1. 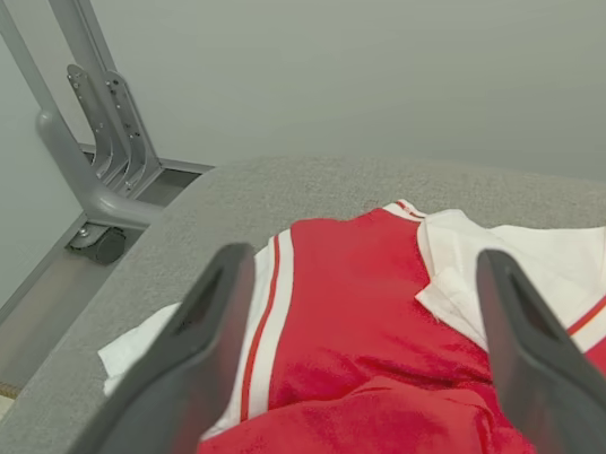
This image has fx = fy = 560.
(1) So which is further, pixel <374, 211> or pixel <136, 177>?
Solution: Pixel <136, 177>.
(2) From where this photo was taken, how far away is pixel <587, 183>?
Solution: Approximately 355 mm.
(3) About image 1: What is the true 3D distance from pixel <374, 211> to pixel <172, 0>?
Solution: Approximately 495 mm.
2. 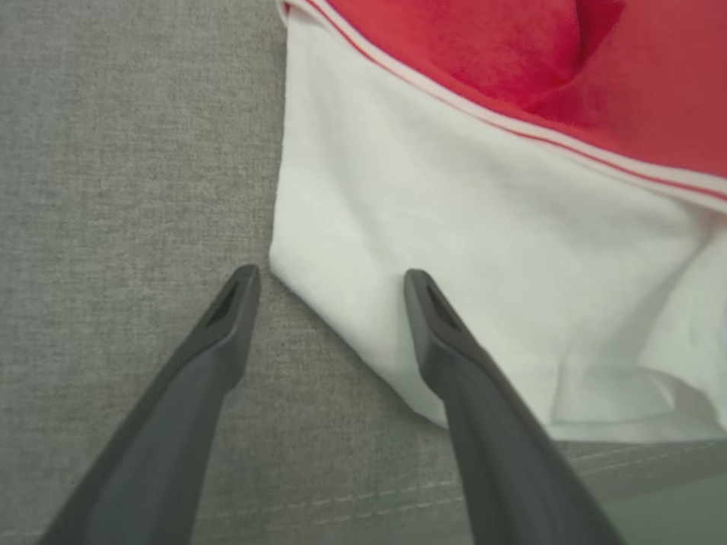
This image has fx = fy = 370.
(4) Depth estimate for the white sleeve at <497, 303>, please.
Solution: Approximately 114 mm.
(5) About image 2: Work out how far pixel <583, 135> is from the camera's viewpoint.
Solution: Approximately 123 mm.
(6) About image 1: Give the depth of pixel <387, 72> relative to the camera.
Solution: Approximately 653 mm.
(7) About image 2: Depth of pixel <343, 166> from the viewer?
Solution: Approximately 110 mm.
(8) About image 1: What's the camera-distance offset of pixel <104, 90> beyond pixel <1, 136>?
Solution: Approximately 154 mm.
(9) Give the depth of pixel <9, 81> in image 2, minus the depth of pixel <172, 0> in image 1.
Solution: -605 mm.
